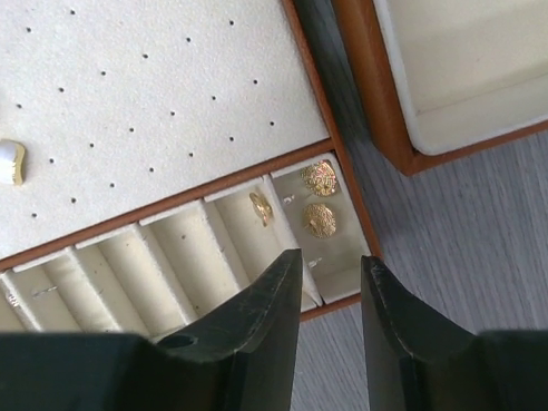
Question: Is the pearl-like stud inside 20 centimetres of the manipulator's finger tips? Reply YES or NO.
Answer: YES

